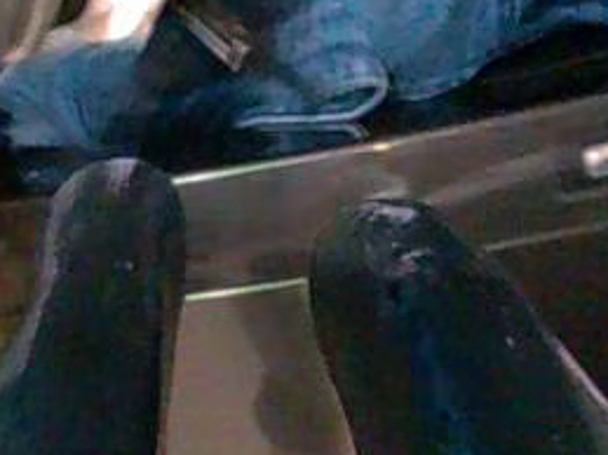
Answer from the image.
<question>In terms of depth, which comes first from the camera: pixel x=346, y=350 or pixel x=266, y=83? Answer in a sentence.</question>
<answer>Pixel x=346, y=350 is closest.</answer>
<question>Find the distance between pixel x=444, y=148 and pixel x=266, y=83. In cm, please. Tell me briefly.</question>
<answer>Roughly 7.8 cm in a straight line.</answer>
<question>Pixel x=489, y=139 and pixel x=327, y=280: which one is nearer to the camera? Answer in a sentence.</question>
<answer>Pixel x=327, y=280 is the nearer one.</answer>
